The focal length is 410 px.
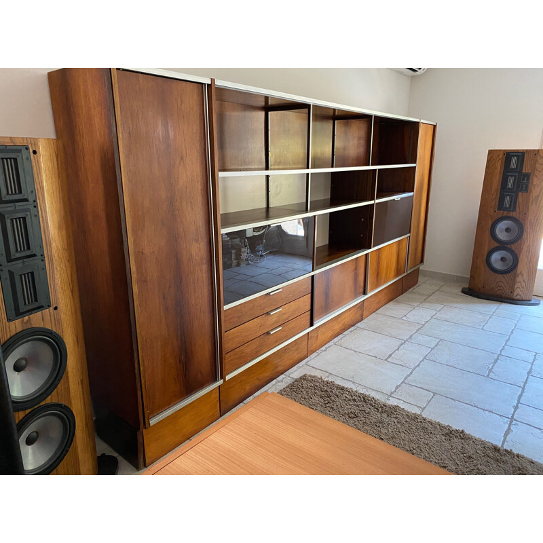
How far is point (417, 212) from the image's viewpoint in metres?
4.02

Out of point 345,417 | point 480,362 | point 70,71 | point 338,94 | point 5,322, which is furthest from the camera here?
point 338,94

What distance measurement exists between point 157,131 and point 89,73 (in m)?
0.29

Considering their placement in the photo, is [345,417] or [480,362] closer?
[345,417]

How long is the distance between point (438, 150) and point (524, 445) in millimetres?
3263

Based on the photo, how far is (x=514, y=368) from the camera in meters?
2.68

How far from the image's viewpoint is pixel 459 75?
13.4 feet

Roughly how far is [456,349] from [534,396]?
61 centimetres

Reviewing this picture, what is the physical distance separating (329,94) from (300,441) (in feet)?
9.29

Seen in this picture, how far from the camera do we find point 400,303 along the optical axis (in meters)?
3.86

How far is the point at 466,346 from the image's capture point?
2.97m

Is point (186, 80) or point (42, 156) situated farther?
point (186, 80)

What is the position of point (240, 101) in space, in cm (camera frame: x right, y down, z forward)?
(-17, -92, 223)

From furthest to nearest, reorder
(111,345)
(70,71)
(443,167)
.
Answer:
(443,167)
(111,345)
(70,71)

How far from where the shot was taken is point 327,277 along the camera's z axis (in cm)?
285

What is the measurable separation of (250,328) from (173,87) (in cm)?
123

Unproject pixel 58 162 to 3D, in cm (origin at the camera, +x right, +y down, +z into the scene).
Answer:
(-69, -35, 133)

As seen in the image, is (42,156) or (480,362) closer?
(42,156)

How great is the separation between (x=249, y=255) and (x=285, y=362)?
82cm

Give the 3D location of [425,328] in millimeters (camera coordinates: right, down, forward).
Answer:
(1231, 457, 3275)

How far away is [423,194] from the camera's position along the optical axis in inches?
160

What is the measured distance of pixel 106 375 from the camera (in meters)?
1.84

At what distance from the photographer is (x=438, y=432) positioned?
2021 millimetres
